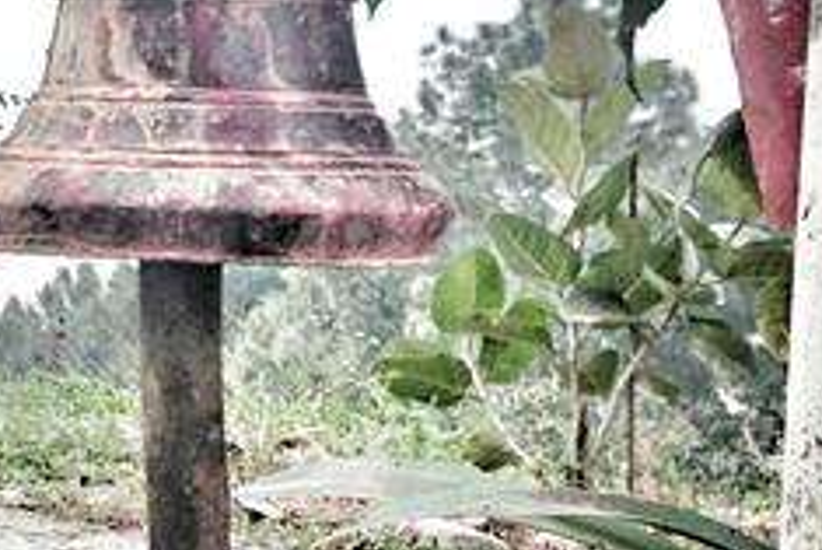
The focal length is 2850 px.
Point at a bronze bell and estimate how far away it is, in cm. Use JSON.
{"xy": [204, 92], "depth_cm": 137.6}
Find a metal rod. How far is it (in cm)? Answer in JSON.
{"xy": [183, 471], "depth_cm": 144.1}
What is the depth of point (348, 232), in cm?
133.7
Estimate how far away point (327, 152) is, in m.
1.369
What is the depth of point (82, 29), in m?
1.419
